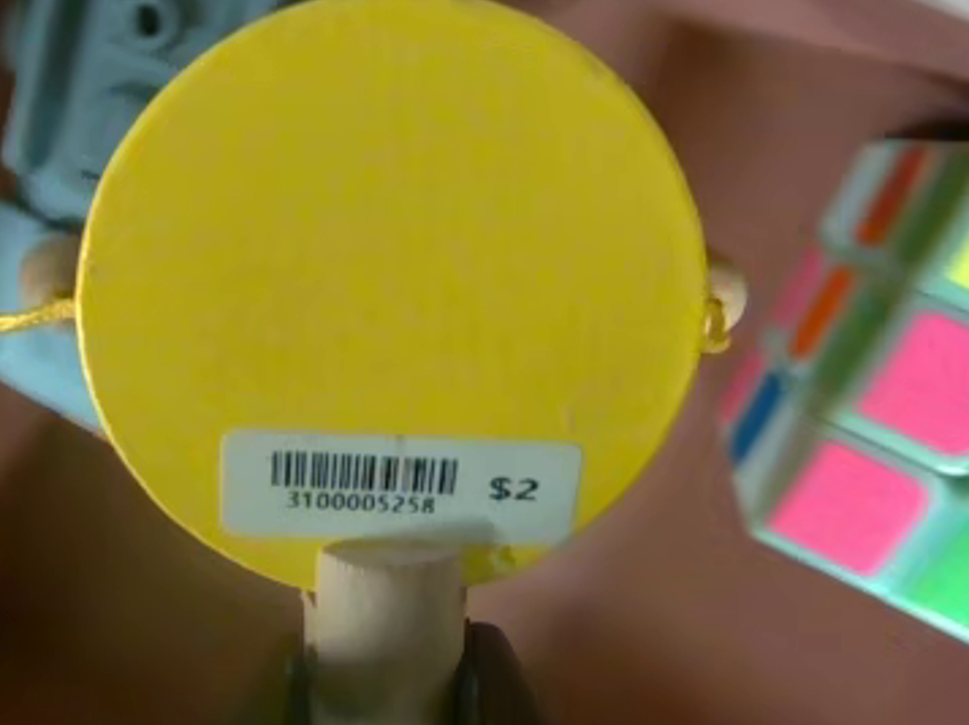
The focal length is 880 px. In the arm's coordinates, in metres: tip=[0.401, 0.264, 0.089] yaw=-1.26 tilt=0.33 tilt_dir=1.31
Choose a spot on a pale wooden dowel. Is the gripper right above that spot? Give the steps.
Pale wooden dowel: at (384, 617)
Where the gripper would land: (485, 415)
Offset right in the image ≈ 0.008 m (as if seen from straight overhead; perspective puts the point's pixel left of the landing spot)
Offset up in the image ≈ 0.018 m (as if seen from straight overhead; perspective puts the point's pixel below the landing spot)
Image right, in the arm's axes = (cos(yaw), sin(yaw)) = (cos(-1.26), sin(-1.26)) = (0.306, -0.952)
Image up, in the arm's axes = (-sin(yaw), cos(yaw)) = (0.952, 0.306)
Move = offset right · image right + offset up · image up = 0.008 · (0.306, -0.952) + 0.018 · (0.952, 0.306) = (0.020, -0.002) m
Goal = tip + move = (0.401, 0.264) + (0.020, -0.002) = (0.421, 0.262) m
Distance to move = √(0.020² + (-0.002)²) = 0.02010 m
Lined up (within 0.02 m)? 0.02010 ≥ 0.02, so no
